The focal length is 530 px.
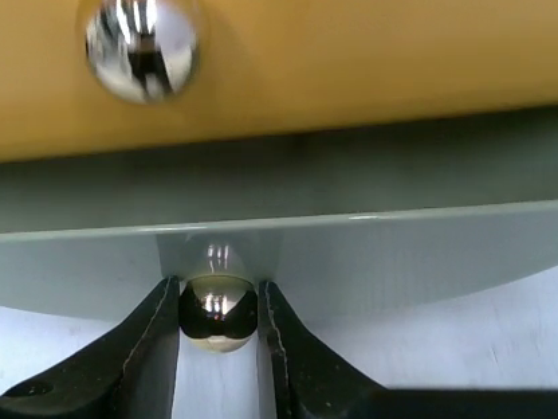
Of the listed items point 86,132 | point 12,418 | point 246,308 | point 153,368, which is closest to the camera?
point 12,418

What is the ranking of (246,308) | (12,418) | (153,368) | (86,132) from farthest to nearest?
1. (246,308)
2. (86,132)
3. (153,368)
4. (12,418)

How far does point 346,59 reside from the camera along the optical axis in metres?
0.103

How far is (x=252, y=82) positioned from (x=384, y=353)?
12.0 centimetres

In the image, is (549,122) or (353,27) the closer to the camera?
(353,27)

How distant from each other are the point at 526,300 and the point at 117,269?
145 millimetres

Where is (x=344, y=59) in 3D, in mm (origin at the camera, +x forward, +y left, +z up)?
(103, -12, 29)

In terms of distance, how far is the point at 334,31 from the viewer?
0.097 metres

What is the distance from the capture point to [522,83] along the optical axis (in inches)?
4.46

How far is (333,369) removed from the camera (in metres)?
0.085

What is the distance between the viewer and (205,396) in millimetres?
186

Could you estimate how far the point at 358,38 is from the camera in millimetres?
99

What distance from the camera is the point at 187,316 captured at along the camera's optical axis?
0.139 metres

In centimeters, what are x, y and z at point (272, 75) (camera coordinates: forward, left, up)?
(10.5, 0.1, 2.6)

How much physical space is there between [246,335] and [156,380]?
0.152ft

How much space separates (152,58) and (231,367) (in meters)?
0.135

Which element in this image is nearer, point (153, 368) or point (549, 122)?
point (153, 368)

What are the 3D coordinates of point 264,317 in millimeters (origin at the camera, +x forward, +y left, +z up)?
(116, 3, -24)

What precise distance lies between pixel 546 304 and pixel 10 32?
0.187m

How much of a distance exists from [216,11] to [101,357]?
63mm

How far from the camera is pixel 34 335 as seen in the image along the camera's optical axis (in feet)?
0.669

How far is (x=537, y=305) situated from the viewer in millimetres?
192

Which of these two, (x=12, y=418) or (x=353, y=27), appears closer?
(x=12, y=418)
